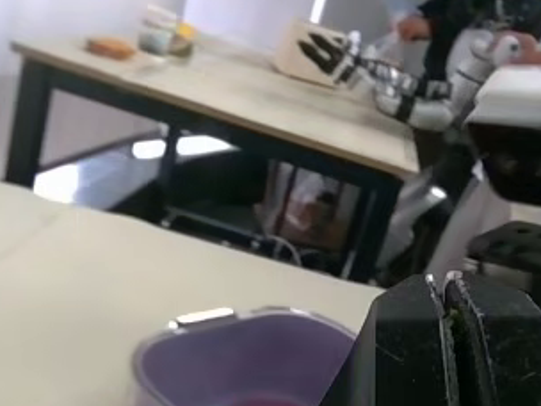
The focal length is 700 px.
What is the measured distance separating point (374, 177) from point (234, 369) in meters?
0.932

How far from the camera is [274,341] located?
1.378 feet

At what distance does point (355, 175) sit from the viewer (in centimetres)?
131.1

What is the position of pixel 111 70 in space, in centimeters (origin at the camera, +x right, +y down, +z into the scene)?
(-28.8, -24.3, 136.2)

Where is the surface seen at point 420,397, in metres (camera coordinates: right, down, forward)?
(0.014, 0.018, 0.064)

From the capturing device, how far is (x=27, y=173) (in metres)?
1.286

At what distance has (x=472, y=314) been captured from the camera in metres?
0.074

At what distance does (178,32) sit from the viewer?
181.8 centimetres

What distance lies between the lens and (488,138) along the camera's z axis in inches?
9.61

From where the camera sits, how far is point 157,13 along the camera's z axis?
1586 millimetres

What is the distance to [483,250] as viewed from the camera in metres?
0.255

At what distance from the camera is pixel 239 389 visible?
41.5 centimetres

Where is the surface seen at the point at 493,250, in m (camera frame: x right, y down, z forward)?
(0.083, 0.017, 0.251)
